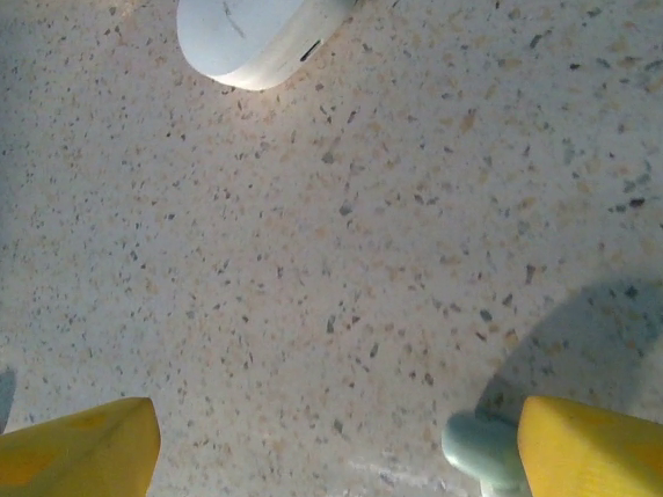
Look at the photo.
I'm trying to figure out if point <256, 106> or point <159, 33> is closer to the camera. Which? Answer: point <256, 106>
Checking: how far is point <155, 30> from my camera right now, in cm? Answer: 18.1
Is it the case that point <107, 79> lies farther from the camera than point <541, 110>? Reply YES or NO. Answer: YES
